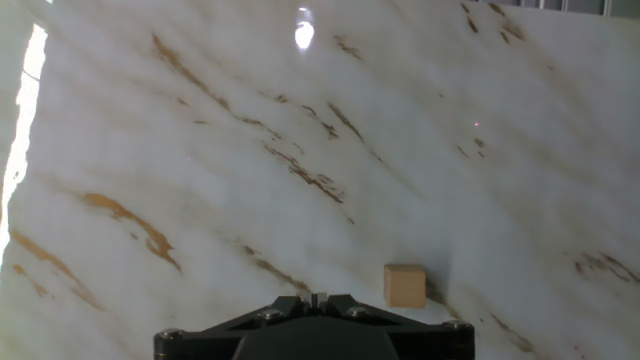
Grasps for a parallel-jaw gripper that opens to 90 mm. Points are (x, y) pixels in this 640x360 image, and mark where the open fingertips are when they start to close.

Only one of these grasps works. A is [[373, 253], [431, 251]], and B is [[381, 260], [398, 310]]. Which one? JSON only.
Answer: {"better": "B", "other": "slips"}

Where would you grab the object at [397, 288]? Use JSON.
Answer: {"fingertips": [[372, 281], [430, 284]]}

